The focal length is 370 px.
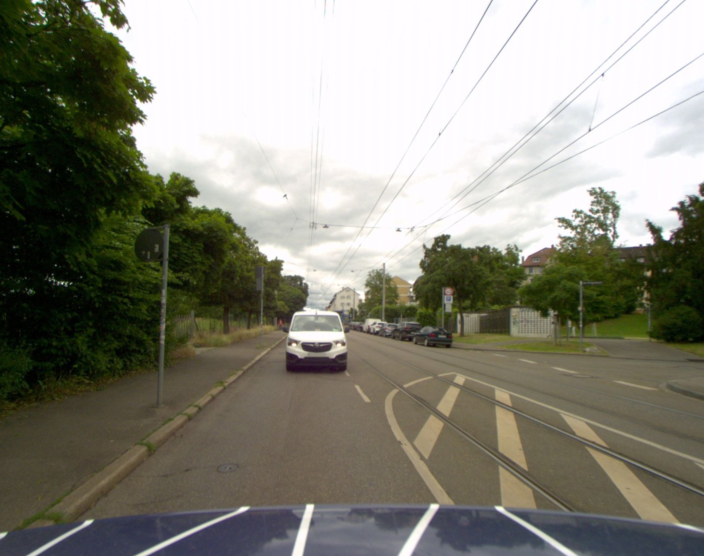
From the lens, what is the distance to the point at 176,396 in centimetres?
671

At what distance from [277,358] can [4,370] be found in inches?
421

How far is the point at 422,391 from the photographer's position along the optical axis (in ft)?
28.2

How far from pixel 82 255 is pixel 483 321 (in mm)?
41438

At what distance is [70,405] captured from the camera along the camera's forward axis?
554 centimetres

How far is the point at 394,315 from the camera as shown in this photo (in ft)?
185

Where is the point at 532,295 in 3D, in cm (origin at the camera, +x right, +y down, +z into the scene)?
(1063, 119, 2376)

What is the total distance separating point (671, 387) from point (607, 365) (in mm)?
6373

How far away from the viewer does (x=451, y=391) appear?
866 cm

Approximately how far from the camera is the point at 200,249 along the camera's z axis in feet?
32.1

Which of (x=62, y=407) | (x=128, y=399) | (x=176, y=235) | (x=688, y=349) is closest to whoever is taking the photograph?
(x=62, y=407)

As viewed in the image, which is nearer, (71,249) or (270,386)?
(71,249)

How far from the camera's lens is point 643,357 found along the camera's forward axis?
1906 centimetres

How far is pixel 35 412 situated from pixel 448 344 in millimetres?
22451

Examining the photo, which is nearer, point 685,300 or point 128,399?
point 128,399

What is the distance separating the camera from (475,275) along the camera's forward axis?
109 ft

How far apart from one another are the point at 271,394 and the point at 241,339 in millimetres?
15930

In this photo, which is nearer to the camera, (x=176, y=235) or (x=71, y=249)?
(x=71, y=249)

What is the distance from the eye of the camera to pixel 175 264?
362 inches

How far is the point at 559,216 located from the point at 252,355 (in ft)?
272

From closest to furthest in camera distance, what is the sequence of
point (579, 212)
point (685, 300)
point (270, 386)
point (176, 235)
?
point (270, 386), point (176, 235), point (685, 300), point (579, 212)

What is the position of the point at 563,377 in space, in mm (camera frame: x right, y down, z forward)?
(6258, 3066, 11672)

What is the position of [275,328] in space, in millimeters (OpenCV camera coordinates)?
(-9699, 6254, 43816)
